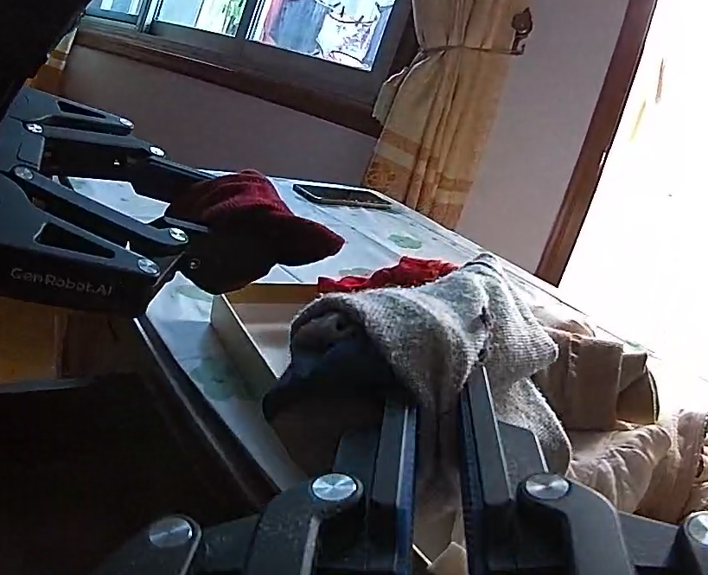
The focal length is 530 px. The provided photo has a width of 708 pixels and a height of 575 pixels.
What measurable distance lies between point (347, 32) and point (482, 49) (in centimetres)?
52.7

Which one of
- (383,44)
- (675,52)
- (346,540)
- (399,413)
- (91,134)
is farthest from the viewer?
(383,44)

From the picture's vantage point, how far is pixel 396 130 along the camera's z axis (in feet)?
4.540

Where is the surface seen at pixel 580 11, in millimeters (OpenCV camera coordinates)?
(588, -737, 1192)

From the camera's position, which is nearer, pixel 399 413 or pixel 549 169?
pixel 399 413

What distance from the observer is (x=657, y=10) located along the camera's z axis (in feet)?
3.818

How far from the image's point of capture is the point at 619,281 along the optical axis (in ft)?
4.657

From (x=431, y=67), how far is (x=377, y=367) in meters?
1.359

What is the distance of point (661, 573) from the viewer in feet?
0.194

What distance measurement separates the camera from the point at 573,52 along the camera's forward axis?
1233mm

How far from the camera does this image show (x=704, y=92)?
3.866 feet

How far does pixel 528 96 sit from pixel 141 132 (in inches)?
56.43

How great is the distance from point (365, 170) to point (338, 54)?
0.439m

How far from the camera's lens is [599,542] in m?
0.061

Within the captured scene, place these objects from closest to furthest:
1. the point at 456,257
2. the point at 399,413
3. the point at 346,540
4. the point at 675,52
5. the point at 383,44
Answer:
1. the point at 346,540
2. the point at 399,413
3. the point at 456,257
4. the point at 675,52
5. the point at 383,44

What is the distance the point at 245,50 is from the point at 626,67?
1248 mm

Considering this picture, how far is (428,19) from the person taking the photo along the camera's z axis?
1301 millimetres

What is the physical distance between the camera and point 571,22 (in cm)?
121.2

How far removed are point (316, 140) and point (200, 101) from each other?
500mm

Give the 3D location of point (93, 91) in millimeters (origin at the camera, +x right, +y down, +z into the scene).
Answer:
(-1145, -801, 1984)

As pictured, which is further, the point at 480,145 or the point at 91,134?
the point at 480,145

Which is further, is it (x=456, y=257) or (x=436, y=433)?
(x=456, y=257)

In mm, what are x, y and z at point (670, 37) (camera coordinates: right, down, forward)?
(869, -697, 1178)
